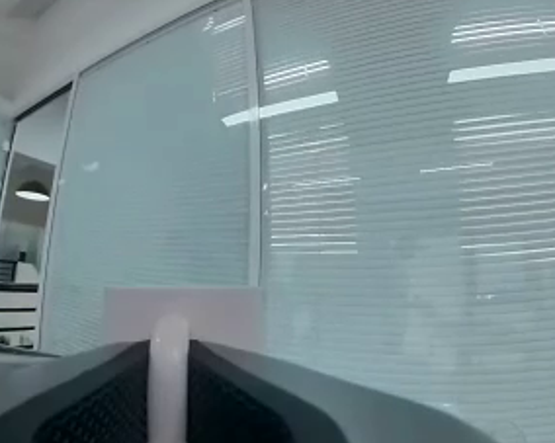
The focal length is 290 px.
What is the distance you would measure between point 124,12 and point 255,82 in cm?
124.1

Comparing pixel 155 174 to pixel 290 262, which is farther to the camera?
pixel 155 174

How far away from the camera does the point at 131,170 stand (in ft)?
4.027

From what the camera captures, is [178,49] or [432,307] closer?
[432,307]

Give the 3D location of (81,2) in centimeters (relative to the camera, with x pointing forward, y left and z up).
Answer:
(173.6, 152.6, 189.5)

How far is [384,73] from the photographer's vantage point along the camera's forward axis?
3.110ft

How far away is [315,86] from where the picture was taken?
101.8 cm

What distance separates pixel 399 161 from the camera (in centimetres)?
89.6

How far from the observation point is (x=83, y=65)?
4.976ft

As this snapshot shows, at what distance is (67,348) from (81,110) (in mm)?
1423

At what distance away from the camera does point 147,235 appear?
1.142 meters

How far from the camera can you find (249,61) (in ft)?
3.678

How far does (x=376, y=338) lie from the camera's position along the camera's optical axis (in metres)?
0.833

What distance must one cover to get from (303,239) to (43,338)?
1519 millimetres

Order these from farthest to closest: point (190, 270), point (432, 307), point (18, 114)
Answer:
point (18, 114), point (190, 270), point (432, 307)

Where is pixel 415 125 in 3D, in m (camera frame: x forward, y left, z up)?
(0.894, -0.429, 0.279)

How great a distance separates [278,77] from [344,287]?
0.775 m

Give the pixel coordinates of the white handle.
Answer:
[167,399]
